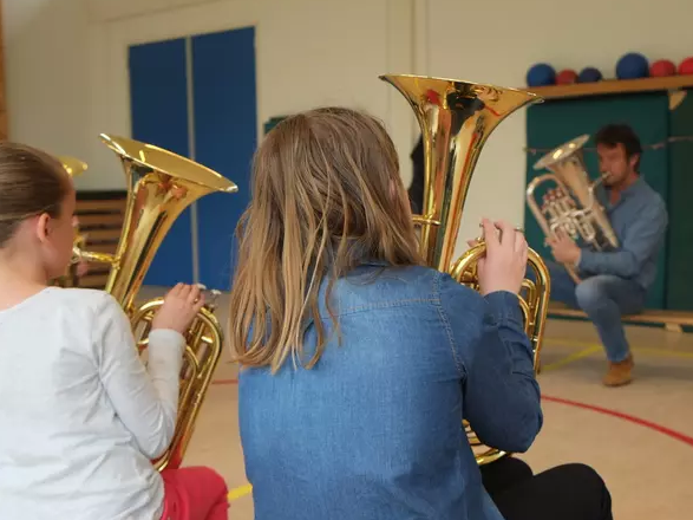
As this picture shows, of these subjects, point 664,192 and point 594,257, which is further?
point 664,192

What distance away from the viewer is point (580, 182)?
14.1 feet

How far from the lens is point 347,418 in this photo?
1034 mm

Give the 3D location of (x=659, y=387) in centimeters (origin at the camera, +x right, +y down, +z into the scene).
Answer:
(167, 68, 397)

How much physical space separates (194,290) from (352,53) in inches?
221

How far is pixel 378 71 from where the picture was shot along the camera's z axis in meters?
6.81

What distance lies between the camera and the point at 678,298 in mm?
5427

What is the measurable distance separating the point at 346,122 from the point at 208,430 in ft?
8.52

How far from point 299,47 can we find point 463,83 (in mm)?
5937

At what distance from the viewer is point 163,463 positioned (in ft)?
5.97

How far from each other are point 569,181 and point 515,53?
7.08 feet

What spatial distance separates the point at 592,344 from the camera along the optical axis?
514 centimetres

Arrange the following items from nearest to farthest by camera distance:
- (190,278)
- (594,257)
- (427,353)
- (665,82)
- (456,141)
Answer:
1. (427,353)
2. (456,141)
3. (594,257)
4. (665,82)
5. (190,278)

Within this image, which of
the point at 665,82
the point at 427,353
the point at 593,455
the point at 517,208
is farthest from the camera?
the point at 517,208

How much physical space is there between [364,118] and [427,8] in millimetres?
5770

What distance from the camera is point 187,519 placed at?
1562mm

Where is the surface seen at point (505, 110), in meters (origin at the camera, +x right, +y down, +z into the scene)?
(0.38, -0.36, 1.79)

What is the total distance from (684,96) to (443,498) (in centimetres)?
504

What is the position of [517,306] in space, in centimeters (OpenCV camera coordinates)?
(28, 8, 124)

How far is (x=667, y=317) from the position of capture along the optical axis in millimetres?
4237

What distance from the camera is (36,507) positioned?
1387mm

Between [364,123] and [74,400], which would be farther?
[74,400]

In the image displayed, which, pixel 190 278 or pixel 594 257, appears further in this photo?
pixel 190 278
